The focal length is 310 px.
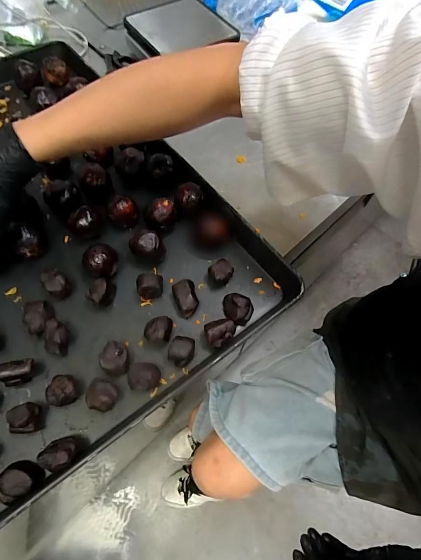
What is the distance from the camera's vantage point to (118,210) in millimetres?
384

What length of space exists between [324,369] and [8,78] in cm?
69.2

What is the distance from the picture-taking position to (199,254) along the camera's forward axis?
40.5 centimetres

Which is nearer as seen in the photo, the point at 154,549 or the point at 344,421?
the point at 344,421

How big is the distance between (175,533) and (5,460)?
0.802 m

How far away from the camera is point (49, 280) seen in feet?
1.114

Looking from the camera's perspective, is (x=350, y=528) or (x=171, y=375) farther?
(x=350, y=528)

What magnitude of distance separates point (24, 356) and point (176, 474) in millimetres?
717

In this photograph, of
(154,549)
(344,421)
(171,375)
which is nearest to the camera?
(171,375)

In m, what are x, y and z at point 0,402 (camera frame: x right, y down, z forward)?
(-0.213, 0.130, 0.302)

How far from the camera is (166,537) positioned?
0.814 meters

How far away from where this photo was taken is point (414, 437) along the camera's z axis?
40.9 centimetres

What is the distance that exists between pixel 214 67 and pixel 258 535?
110.5 cm

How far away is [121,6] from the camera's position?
719 mm

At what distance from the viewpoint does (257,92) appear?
29.2 cm

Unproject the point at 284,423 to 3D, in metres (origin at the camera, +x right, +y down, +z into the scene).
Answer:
(0.108, 0.219, 0.435)

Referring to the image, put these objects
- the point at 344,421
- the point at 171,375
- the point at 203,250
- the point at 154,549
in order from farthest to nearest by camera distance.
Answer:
the point at 154,549 → the point at 344,421 → the point at 203,250 → the point at 171,375

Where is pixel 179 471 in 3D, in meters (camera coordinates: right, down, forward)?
(-0.088, 0.564, 0.832)

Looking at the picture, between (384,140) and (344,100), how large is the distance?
49 mm

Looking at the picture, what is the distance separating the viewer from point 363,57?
0.243 metres

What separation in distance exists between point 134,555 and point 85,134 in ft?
3.402

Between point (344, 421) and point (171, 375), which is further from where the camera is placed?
point (344, 421)

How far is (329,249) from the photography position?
1.218m
